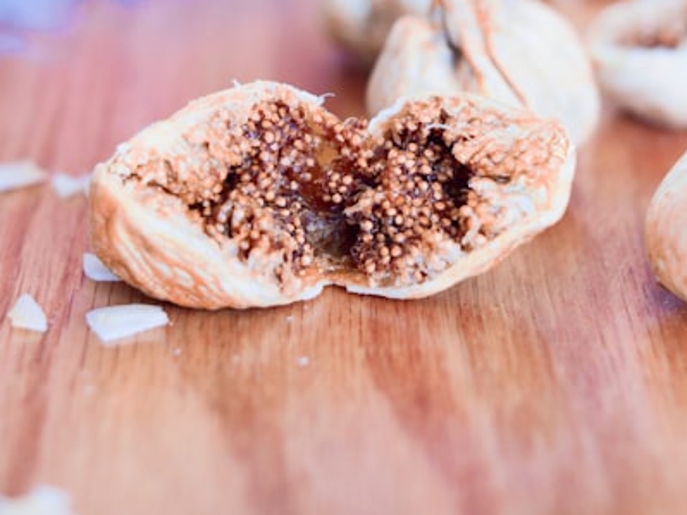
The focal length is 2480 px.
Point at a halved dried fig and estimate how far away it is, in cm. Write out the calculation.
Pixel: (324, 195)
Edges: (93, 216), (569, 178)
Apparent span = sqrt((569 - 93)^2 + (216 - 178)^2) = 478 px
True span: about 4.7 cm
Distance = focal length * true span / apparent span = 2480 * 4.7 / 478 = 24.4 cm
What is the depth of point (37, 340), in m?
0.24
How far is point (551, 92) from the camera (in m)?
0.27
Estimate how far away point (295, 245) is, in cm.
24.5
